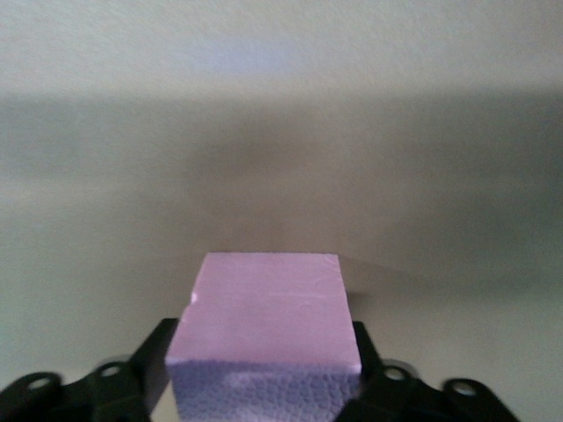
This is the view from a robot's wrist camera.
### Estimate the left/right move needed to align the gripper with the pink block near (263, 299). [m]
0.003 meters right

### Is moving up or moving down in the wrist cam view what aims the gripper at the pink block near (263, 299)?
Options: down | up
up

